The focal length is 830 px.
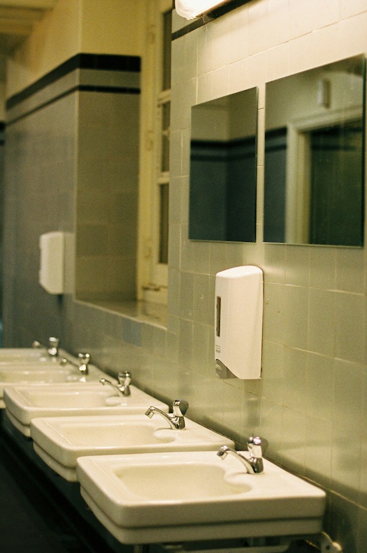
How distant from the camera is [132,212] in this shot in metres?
4.45

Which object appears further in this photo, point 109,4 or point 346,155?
point 109,4

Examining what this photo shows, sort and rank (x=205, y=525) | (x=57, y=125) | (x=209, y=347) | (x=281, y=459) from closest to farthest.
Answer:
(x=205, y=525) < (x=281, y=459) < (x=209, y=347) < (x=57, y=125)

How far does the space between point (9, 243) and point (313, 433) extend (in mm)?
4408

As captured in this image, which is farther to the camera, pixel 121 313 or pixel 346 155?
pixel 121 313

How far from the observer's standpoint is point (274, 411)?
7.78 feet

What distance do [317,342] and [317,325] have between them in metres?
0.04

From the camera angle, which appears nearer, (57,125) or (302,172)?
(302,172)

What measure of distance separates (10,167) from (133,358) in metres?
3.04

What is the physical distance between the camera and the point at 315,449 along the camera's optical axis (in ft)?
7.09

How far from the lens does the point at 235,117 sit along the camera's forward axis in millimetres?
2602

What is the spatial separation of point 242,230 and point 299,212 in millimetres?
371

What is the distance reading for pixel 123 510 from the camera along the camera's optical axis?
6.20 ft

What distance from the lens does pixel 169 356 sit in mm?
3149

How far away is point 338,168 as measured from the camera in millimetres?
2024

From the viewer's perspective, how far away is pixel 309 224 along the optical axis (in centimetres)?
217

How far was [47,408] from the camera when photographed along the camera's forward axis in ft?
9.53

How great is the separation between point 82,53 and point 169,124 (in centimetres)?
65

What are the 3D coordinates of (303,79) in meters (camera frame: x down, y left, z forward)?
(-0.52, -0.32, 2.18)

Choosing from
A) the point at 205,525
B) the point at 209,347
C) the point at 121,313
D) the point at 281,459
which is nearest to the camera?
the point at 205,525

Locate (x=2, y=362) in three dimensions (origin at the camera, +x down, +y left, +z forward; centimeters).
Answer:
(42, 88, 410)

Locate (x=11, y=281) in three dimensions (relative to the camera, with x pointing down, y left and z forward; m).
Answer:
(0.04, 1.27, 6.17)

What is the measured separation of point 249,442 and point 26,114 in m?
3.95
